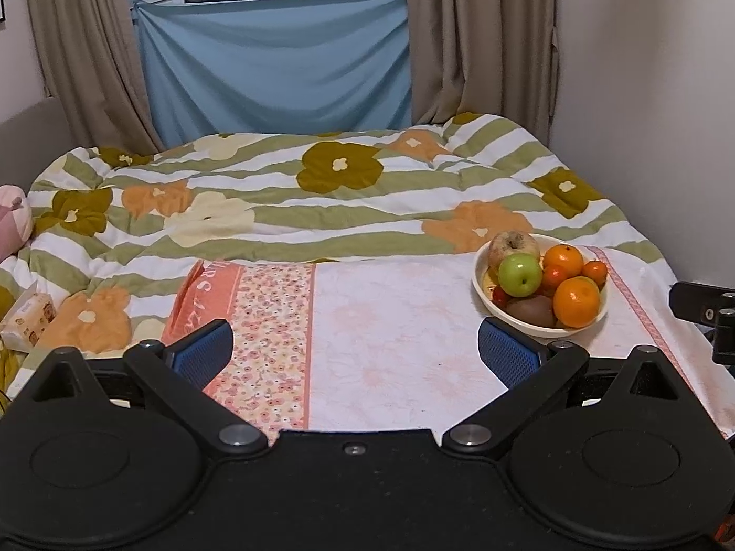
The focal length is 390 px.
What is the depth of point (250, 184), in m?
1.143
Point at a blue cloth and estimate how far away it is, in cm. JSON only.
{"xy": [310, 64], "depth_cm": 153.2}
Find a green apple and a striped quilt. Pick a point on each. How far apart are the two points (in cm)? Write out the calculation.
Green apple: at (520, 272), depth ≈ 42.5 cm
Striped quilt: at (124, 225), depth ≈ 98.4 cm
Gap in the image plane ≈ 85.7 cm
Depth gap = 98.4 − 42.5 = 55.9 cm
Total distance = √(gap in the image plane² + depth gap²) = √(85.7² + 55.9²) = 102.3 cm
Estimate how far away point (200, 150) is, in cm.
137.3
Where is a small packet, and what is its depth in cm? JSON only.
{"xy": [28, 317], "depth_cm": 59.8}
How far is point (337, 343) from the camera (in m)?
0.450
